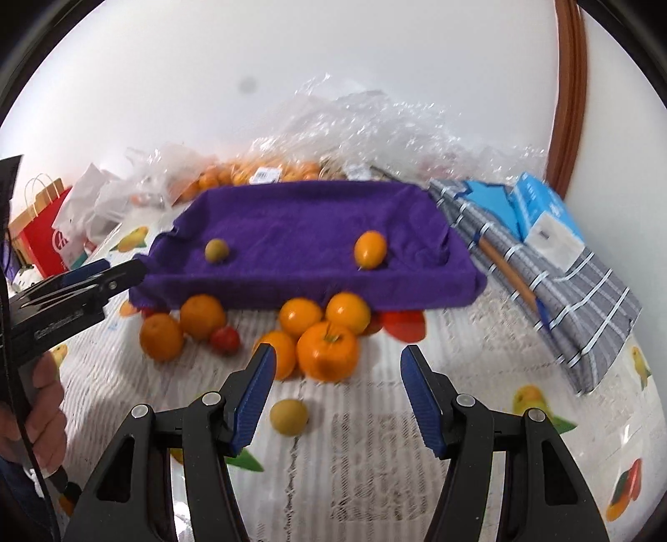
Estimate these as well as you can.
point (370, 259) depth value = 9.6 inches
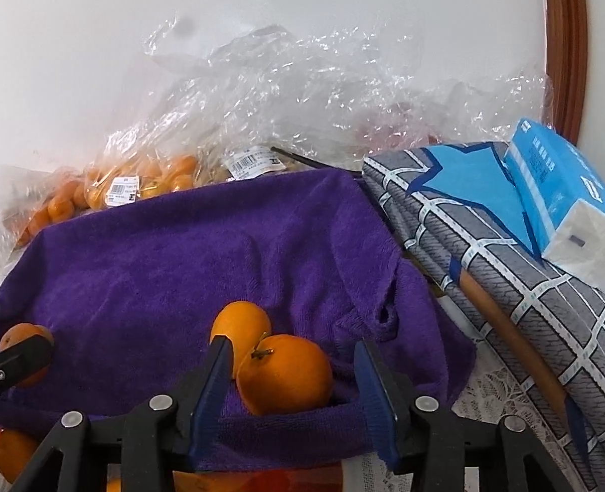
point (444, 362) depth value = 4.6 inches
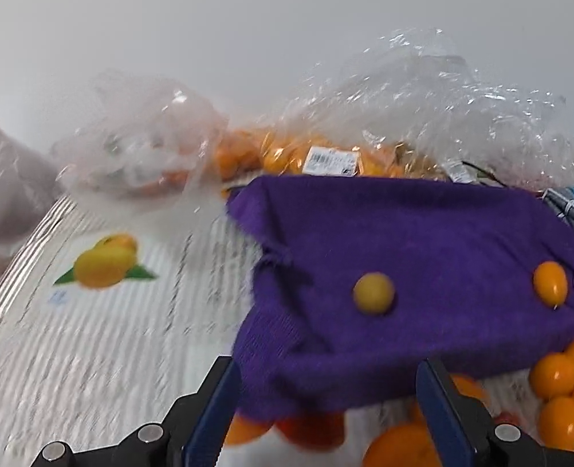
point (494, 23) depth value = 15.7 inches
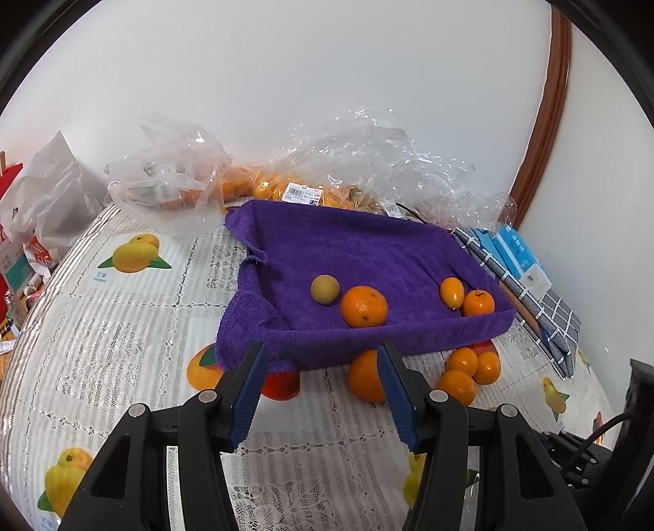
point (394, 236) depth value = 14.9 inches
